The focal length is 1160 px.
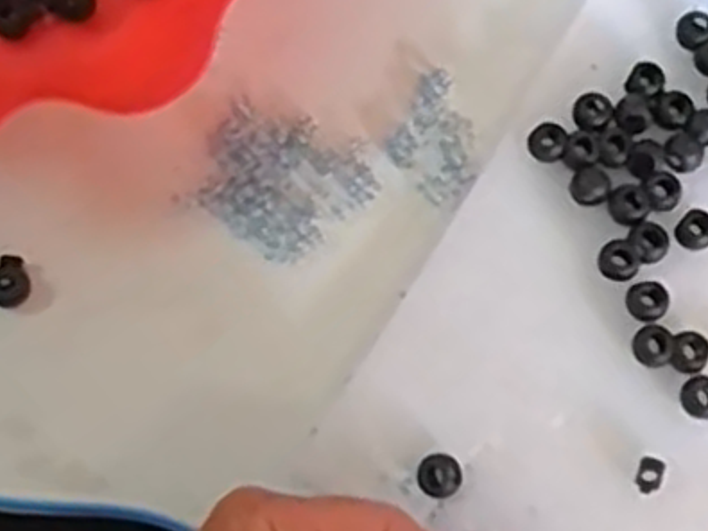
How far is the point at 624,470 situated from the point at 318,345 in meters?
0.12

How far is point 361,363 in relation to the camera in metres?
0.43

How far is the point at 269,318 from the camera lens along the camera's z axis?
43.6 cm

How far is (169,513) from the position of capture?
0.41 metres

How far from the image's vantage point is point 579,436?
0.41m

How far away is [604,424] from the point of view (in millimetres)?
416

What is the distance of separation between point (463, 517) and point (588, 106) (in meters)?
0.17

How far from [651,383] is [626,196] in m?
0.07

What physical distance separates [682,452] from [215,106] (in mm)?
221

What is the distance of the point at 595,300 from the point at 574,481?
68 millimetres

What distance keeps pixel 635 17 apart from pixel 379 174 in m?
0.12

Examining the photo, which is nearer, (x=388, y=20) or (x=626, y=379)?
(x=626, y=379)

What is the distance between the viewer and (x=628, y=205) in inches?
17.30

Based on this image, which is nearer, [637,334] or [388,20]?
[637,334]

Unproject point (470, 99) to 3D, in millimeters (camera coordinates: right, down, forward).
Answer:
(47, -67, 470)

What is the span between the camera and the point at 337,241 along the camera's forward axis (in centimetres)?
44.9

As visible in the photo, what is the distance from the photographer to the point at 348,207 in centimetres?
45.3

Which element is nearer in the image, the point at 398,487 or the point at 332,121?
the point at 398,487

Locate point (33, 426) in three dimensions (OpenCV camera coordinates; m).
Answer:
(-0.117, 0.058, 0.427)

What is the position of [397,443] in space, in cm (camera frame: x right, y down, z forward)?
(1.6, 6.4, 41.9)

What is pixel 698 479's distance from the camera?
1.348 feet
